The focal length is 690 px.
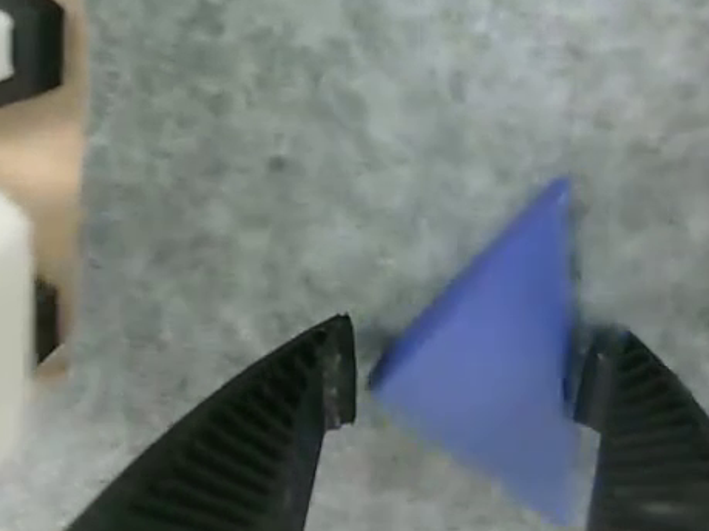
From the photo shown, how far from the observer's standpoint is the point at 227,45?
105 mm

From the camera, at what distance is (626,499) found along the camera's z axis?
0.279 ft

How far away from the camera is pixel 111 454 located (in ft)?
0.502

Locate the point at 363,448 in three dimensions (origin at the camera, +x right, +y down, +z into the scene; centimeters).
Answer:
(0.2, 3.6, 14.0)

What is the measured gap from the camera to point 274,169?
0.374 feet

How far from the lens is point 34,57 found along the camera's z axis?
0.364ft

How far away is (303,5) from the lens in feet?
0.330

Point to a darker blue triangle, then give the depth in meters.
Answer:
(496, 346), 0.119 meters

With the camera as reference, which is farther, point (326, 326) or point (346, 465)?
point (346, 465)

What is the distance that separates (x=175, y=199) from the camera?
0.120m

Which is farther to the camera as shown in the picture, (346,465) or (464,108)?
(346,465)

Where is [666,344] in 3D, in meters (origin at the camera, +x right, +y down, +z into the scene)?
(0.054, 0.014, 0.117)

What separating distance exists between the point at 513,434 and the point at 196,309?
62 mm

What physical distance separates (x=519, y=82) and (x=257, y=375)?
2.33 inches

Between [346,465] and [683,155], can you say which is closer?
[683,155]

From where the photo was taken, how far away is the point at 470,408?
12.5cm

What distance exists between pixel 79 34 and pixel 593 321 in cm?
9.6

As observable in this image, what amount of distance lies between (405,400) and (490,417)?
0.016 m
